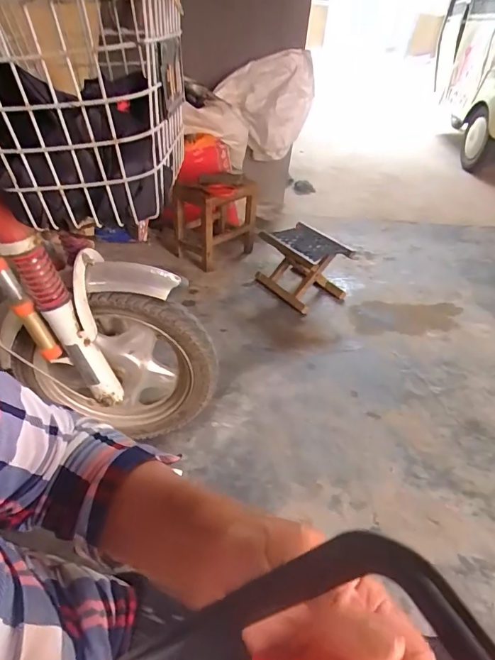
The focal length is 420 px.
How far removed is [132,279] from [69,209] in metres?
0.218

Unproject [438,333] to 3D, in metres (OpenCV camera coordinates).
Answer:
(0.629, 0.013, 1.367)

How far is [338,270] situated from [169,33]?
119.7 cm

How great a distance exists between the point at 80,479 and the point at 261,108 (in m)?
1.865

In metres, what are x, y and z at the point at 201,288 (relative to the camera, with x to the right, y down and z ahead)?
(-0.172, -0.154, 1.541)

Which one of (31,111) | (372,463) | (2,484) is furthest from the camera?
(372,463)

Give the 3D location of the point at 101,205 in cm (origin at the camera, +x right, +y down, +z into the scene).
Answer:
(-18.8, -16.0, 53.5)

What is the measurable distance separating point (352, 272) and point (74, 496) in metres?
1.471

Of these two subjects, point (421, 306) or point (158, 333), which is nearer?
point (158, 333)

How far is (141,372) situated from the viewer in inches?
34.34

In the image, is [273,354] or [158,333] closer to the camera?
[158,333]

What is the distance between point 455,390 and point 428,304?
0.459 m

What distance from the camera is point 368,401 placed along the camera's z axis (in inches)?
43.92

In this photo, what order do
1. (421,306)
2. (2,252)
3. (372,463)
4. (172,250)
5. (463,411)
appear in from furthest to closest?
1. (172,250)
2. (421,306)
3. (463,411)
4. (372,463)
5. (2,252)

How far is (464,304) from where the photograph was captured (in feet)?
5.010

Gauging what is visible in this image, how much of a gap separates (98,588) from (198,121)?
1773 mm

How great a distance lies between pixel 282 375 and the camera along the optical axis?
45.93 inches

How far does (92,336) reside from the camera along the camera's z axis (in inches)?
28.56

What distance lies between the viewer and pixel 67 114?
45.6cm

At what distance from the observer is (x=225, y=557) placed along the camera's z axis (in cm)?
22.2

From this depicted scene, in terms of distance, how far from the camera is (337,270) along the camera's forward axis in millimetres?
1653

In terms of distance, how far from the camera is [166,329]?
784mm

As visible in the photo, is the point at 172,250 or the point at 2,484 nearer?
the point at 2,484
